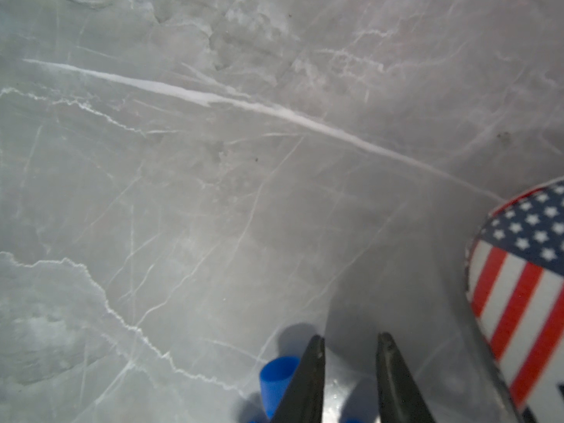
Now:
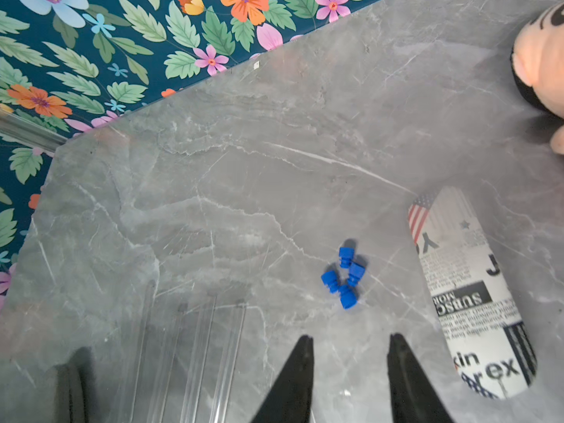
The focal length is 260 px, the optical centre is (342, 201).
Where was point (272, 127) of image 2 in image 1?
[41, 13]
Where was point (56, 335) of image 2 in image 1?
out of view
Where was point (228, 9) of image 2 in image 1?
out of view
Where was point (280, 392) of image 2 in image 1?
on the gripper
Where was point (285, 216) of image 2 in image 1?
[113, 266]
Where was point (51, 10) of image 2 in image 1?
out of view
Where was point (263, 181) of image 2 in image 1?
[46, 171]
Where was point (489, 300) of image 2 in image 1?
out of view
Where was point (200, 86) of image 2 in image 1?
out of view
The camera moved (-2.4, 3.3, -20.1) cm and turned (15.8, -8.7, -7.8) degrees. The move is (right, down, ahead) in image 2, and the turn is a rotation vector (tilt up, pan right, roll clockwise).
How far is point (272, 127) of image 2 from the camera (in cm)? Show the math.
Same point in image 1: (41, 13)
Lens distortion: small, but non-square pixels can throw off triangulation
Depth by eye ≈ 39.0 cm
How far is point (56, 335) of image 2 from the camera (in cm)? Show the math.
Same point in image 1: out of view, so can't triangulate
Depth by eye ≈ 40.0 cm
